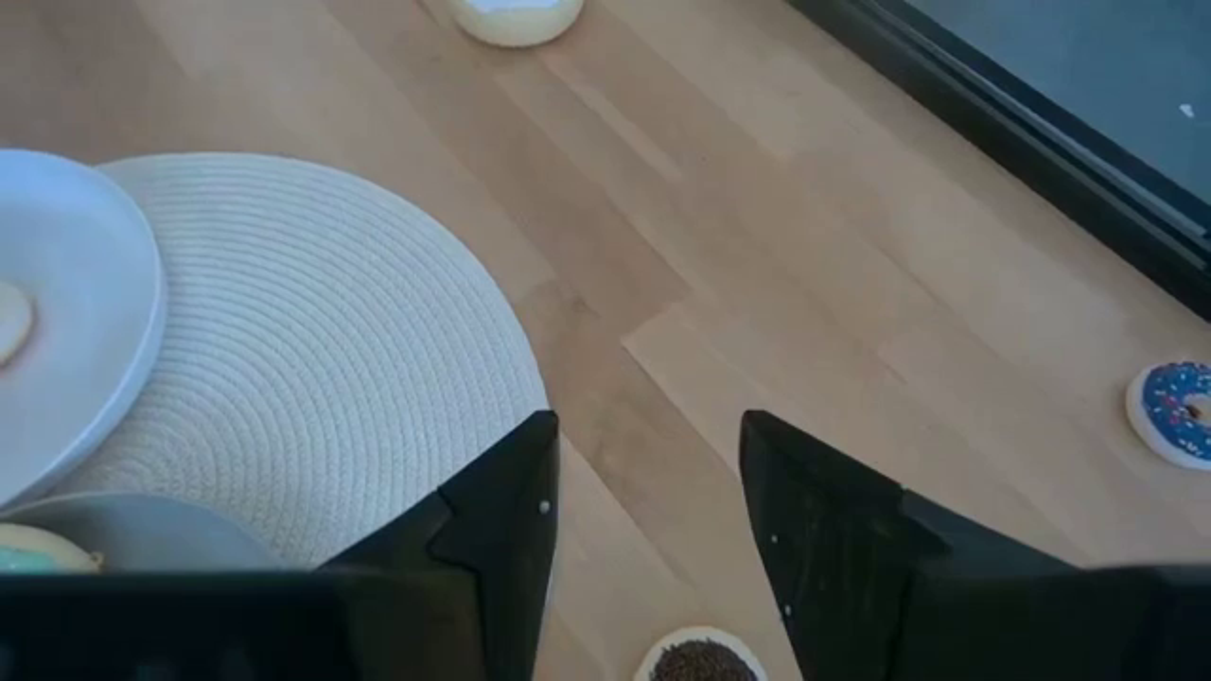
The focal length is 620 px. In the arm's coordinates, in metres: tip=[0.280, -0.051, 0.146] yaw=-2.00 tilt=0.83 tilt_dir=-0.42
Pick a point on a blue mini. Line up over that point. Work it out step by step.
Blue mini: pixel (1177, 405)
Going straight down, the gripper lands at: (633, 560)
Offset right in the picture: about 0.246 m
Offset up in the picture: about 0.064 m
Picture right, in the arm's axes = (cos(yaw), sin(yaw)) = (cos(-2.00), sin(-2.00)) = (-0.416, -0.909)
Picture up, in the arm's axes = (-sin(yaw), cos(yaw)) = (0.909, -0.416)
Move = offset right * picture right + offset up * picture up = 0.246 * (-0.416, -0.909) + 0.064 * (0.909, -0.416) = (-0.044, -0.250) m
Target = tip + move = (0.280, -0.051) + (-0.044, -0.250) = (0.236, -0.301) m
Length of the move = sqrt((-0.044)^2 + (-0.250)^2) = 0.254 m
Lined up before the move (within 0.02 m)? 0.254 >= 0.02, so no
